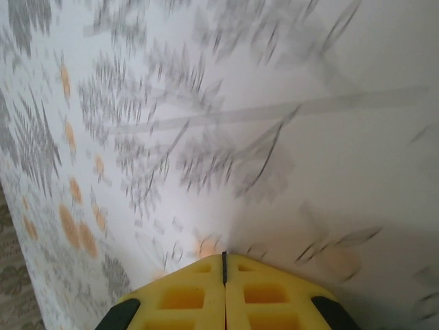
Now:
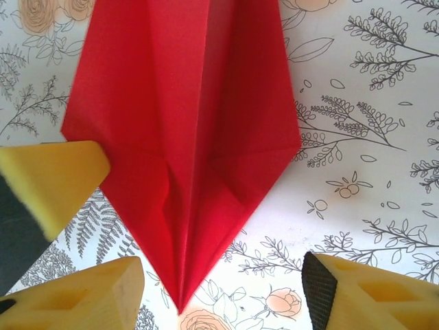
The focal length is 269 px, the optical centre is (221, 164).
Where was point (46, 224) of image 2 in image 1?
out of view
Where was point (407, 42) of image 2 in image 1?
out of view
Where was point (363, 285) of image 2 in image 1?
on the gripper
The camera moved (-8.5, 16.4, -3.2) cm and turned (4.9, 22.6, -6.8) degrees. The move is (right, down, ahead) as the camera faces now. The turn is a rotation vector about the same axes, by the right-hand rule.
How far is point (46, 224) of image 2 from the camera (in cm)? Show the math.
In image 1: out of view, so can't triangulate
Depth: about 8.9 cm
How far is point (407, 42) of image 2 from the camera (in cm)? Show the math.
In image 1: out of view, so can't triangulate
Depth: about 11.2 cm
